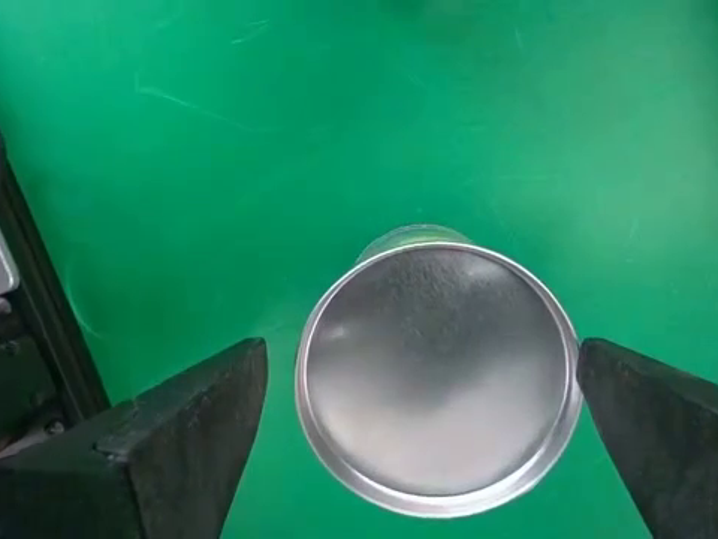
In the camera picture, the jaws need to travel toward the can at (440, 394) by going down.
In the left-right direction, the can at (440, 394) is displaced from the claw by 0.005 m to the right.
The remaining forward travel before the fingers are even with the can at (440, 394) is 0.008 m.
